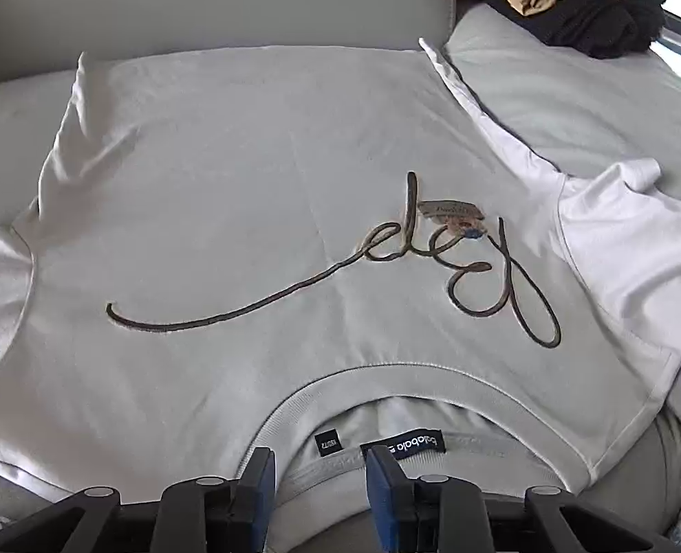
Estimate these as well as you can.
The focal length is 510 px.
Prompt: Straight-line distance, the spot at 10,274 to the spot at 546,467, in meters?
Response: approximately 0.323 meters

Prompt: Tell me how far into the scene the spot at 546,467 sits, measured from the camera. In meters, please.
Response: approximately 0.210 meters

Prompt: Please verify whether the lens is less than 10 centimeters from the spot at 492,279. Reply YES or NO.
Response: NO

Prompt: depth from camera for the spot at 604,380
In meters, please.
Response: approximately 0.264 meters

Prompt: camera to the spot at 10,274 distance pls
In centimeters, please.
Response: approximately 27.5 centimeters

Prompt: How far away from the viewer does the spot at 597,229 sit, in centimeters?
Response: approximately 35.8 centimeters

